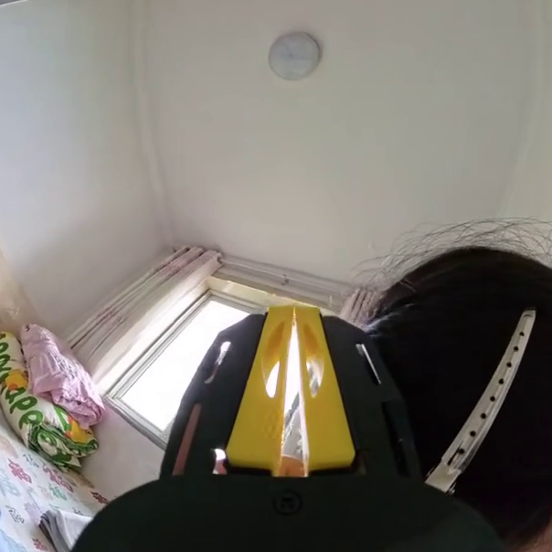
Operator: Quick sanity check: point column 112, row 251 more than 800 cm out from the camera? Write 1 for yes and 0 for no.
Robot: 0
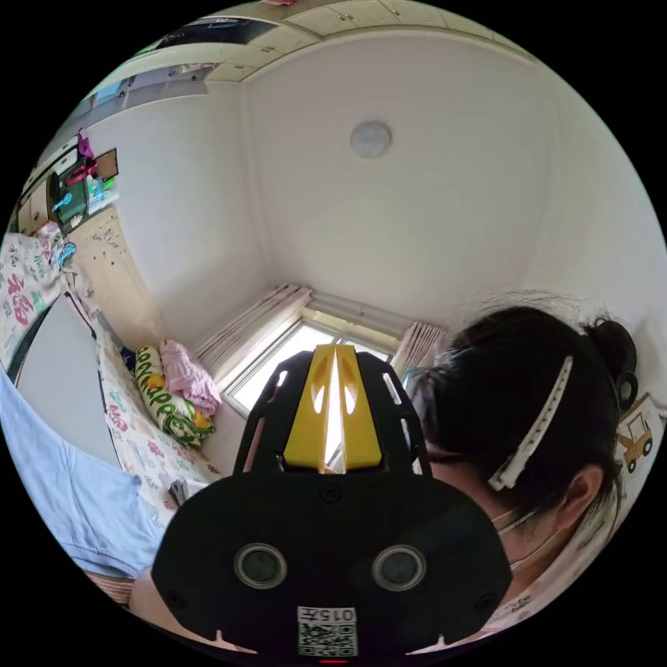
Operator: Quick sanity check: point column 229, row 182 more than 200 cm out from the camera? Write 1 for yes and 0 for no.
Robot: 1
